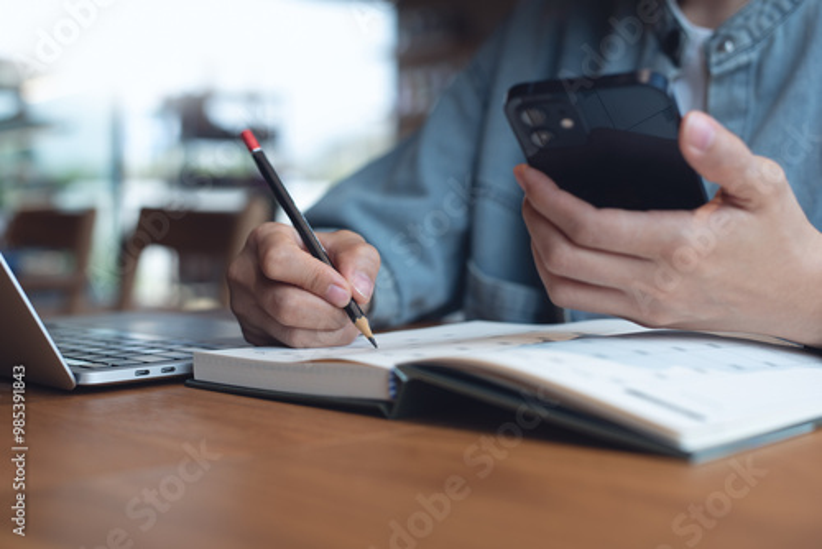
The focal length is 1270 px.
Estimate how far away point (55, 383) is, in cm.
65.6
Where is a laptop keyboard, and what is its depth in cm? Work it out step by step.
Location: (120, 347)
Endpoints: (55, 342), (222, 347)
Size in pixels = sqrt((222 - 55)^2 + (347 - 342)^2) = 167 px
Real size: about 9.9 cm
Depth = focal length * real size / size in pixels = 1270 * 9.9 / 167 = 75.3 cm
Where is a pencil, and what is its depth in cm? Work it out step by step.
Location: (301, 226)
Endpoints: (244, 130), (375, 347)
Size in pixels = sqrt((375 - 244)^2 + (347 - 130)^2) = 253 px
Real size: about 14.7 cm
Depth = focal length * real size / size in pixels = 1270 * 14.7 / 253 = 73.8 cm
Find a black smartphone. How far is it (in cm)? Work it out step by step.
Location: (607, 140)
Endpoints: (508, 96), (704, 188)
Size in pixels = sqrt((704 - 508)^2 + (188 - 96)^2) = 217 px
Real size: about 10.7 cm
Depth = focal length * real size / size in pixels = 1270 * 10.7 / 217 = 62.6 cm
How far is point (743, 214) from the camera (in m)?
0.619
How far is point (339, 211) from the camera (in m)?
0.973
